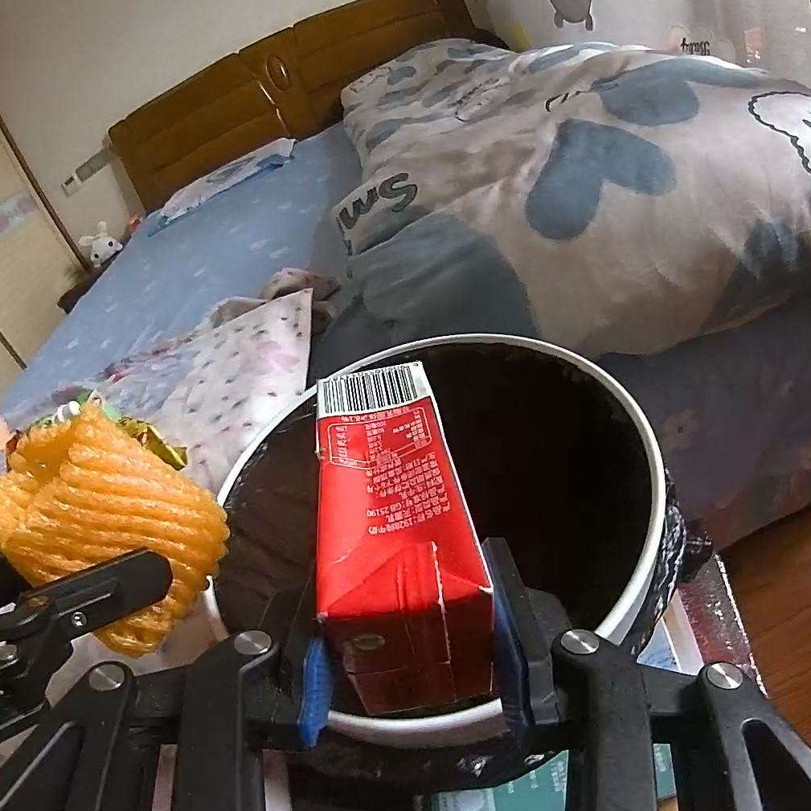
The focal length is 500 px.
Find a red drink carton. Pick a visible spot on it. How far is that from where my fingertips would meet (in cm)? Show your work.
Where the fingertips would meet: at (413, 557), depth: about 12.9 cm
Red drink carton: at (399, 537), depth: about 9.2 cm
Ahead = object depth - fingertip depth = 9.2 - 12.9 = -3.7 cm
Right of the fingertips: about -0.3 cm
Down from the fingertips: about -1.5 cm
Straight-line distance = sqrt(ahead^2 + right^2 + down^2) = sqrt((-3.7)^2 + (-0.3)^2 + (-1.5)^2) = 4.0 cm
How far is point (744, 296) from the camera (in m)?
0.285
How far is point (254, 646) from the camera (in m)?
0.075
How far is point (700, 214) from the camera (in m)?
0.270
